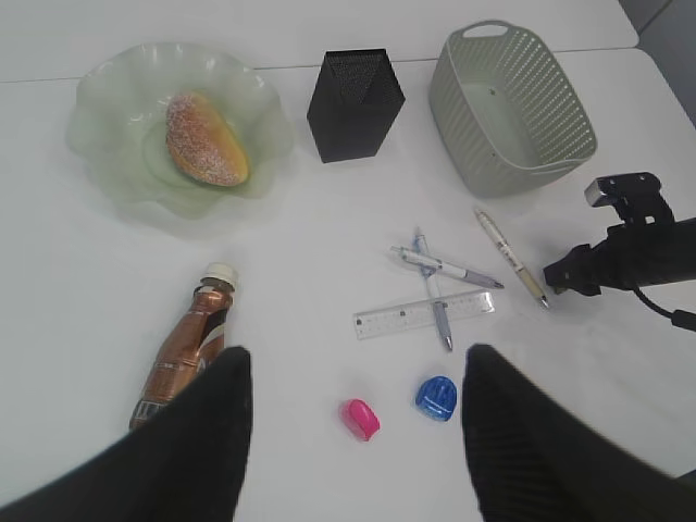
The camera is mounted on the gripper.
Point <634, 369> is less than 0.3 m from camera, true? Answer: Nope
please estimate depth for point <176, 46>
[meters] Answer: 0.59 m
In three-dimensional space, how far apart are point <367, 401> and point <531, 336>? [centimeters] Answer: 21 cm
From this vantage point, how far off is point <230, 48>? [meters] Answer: 0.68 m
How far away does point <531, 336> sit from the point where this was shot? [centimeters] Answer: 62 cm
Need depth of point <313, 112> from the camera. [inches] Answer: 25 in
